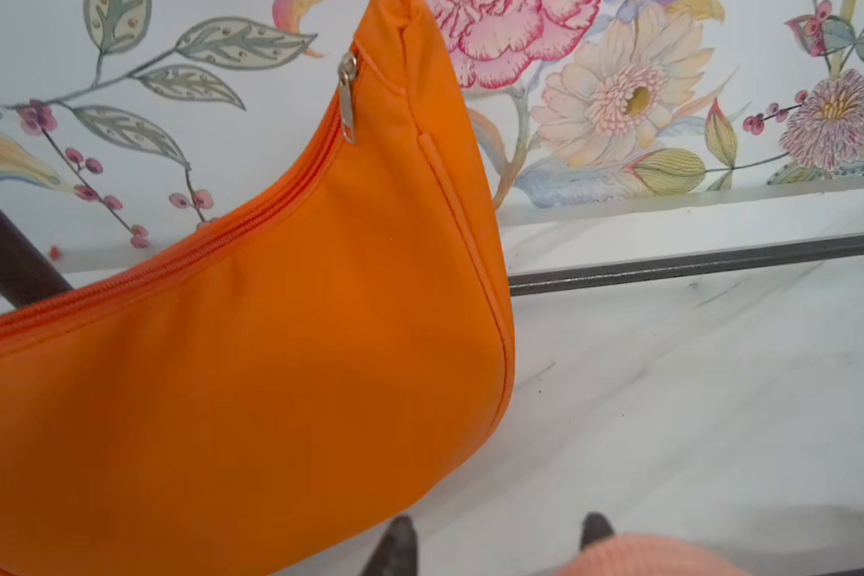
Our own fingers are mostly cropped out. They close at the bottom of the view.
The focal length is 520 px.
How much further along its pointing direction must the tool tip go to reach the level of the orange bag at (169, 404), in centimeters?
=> 8.9 centimeters
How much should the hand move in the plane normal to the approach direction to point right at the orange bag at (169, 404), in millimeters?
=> 126 millimeters left, 48 millimeters down
